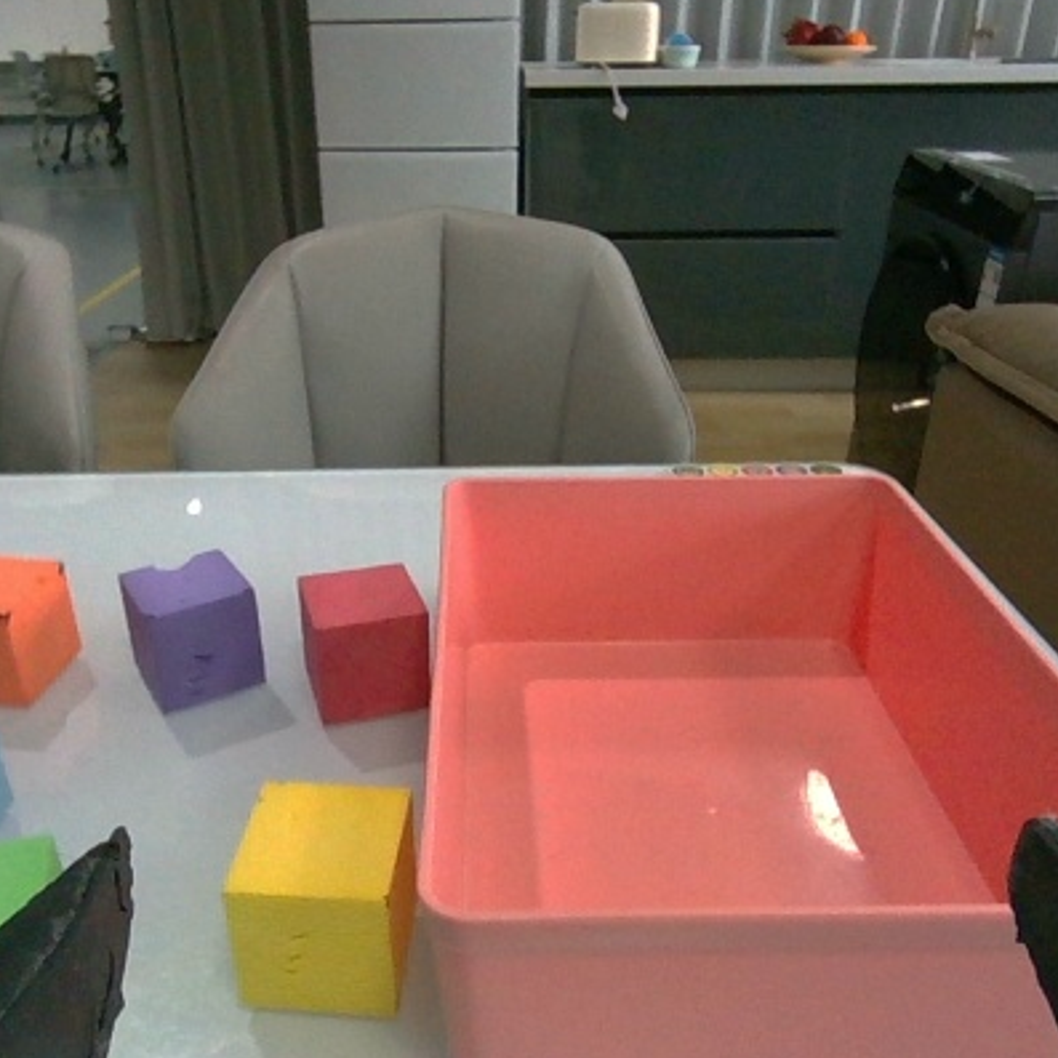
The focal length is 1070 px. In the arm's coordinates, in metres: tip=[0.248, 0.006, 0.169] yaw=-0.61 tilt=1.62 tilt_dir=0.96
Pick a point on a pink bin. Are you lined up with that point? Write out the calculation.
Pink bin: at (734, 966)
Where the gripper would land, going straight down: below the picture
Offset right in the picture ~ 0.074 m
Offset up in the picture ~ 0.154 m
Picture right, in the arm's axes = (cos(yaw), sin(yaw)) = (cos(-0.61), sin(-0.61)) = (0.820, -0.573)
Picture up, in the arm's axes = (-sin(yaw), cos(yaw)) = (0.573, 0.820)
Move = offset right * picture right + offset up * picture up = 0.074 * (0.820, -0.573) + 0.154 * (0.573, 0.820) = (0.149, 0.084) m
Target = tip + move = (0.248, 0.006) + (0.149, 0.084) = (0.397, 0.090) m
Length of the move = sqrt(0.149**2 + 0.084**2) = 0.171 m
Lined up (within 0.02 m)? 0.171 >= 0.02, so no
